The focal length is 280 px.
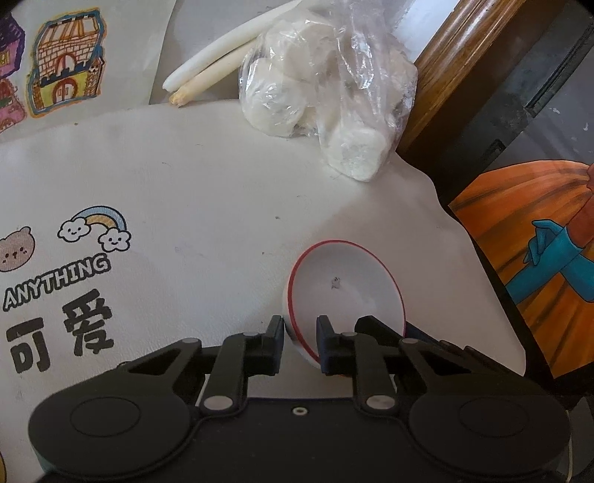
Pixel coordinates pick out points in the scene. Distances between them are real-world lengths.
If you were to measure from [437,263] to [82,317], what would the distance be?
332mm

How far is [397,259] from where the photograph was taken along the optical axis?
0.263 metres

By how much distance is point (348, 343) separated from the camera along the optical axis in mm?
104

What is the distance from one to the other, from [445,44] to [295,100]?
0.267 m

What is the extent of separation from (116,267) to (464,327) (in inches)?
12.76

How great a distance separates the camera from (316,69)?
0.716 feet

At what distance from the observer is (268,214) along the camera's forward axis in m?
0.225

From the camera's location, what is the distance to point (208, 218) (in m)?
0.198

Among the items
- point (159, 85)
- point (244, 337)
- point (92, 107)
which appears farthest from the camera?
point (159, 85)

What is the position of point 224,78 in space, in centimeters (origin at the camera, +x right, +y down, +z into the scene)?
(-8.2, -19.3, 25.1)

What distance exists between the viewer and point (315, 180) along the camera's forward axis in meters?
0.274

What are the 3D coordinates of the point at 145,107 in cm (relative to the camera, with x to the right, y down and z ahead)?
(-15.9, -15.4, 22.5)

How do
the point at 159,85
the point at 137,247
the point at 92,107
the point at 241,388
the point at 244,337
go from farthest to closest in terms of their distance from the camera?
the point at 159,85 > the point at 92,107 > the point at 137,247 > the point at 244,337 > the point at 241,388

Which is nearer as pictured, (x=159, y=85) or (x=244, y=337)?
(x=244, y=337)

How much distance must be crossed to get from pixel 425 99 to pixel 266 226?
0.330 m

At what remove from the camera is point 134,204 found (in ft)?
0.576

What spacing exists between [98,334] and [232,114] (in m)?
0.254

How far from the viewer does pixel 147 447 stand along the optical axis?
0.130ft

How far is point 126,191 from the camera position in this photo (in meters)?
0.177

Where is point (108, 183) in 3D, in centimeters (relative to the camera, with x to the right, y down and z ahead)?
(-14.7, -5.6, 17.2)

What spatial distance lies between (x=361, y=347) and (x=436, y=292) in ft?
0.694

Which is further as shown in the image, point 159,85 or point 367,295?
point 159,85

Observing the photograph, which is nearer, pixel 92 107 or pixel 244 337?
pixel 244 337
